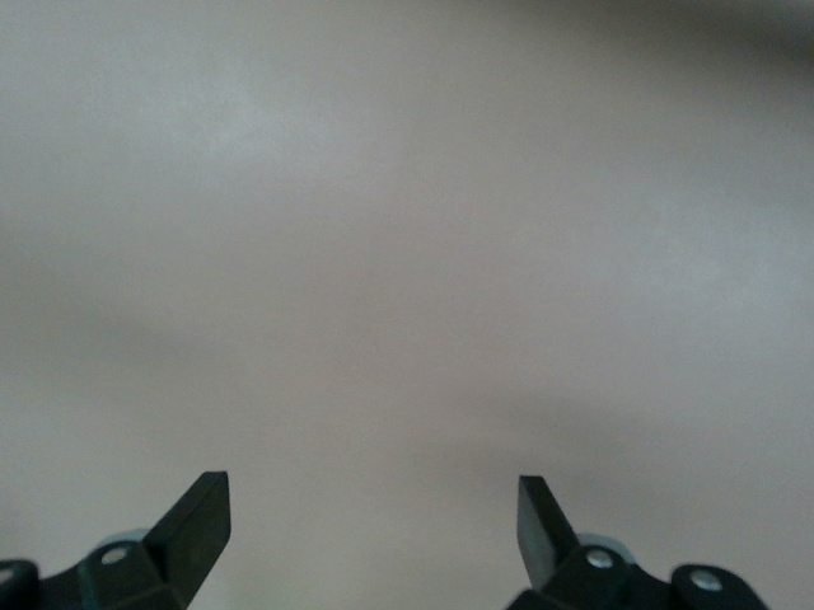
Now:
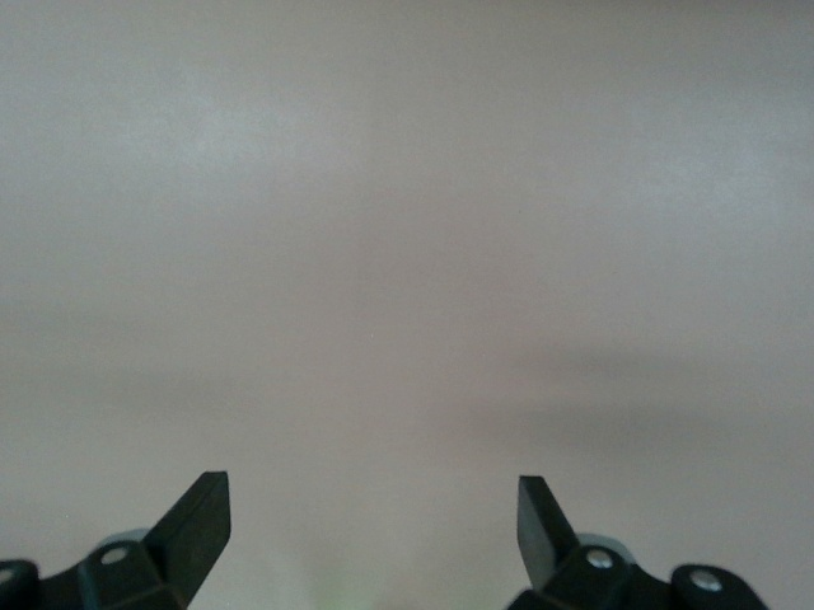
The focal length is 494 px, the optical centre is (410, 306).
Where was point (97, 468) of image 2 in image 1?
[32, 442]
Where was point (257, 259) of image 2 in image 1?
[254, 265]
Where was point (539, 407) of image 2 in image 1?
[507, 477]
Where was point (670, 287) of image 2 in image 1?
[662, 386]
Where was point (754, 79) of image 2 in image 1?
[783, 202]
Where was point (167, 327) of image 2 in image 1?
[144, 312]
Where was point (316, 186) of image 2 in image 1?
[332, 205]
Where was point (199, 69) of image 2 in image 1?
[241, 61]
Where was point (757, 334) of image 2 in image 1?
[736, 451]
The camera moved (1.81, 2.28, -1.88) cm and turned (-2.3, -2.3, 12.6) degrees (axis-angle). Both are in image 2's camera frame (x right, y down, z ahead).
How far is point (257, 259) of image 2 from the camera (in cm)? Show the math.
In image 1: (254, 265)
Lens distortion: small
Corrected for the turn = (254, 265) rotated by (2.3, 2.3, -12.6) degrees = (268, 278)
Parallax in y = 278 − 259 = 19 px
Pixels from centre = 278 − 306 = -28 px
Depth = (focal length × move down − pixels from centre × move ahead) / parallax = (494 × 2.28 − (-28) × (-1.88)) / 19 = (1126.32 − 52.64) / 19 = 1073.68 / 19 = 56.5 cm
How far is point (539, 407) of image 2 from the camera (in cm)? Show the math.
In image 1: (507, 477)
Lens distortion: small
Corrected for the turn = (507, 477) rotated by (2.3, 2.3, -12.6) degrees = (559, 430)
Parallax in y = 430 − 407 = 23 px
Pixels from centre = 430 − 306 = 124 px
Depth = (focal length × move down − pixels from centre × move ahead) / parallax = (494 × 2.28 − 124 × (-1.88)) / 23 = (1126.32 − (-233.12)) / 23 = 1359.44 / 23 = 59.1 cm
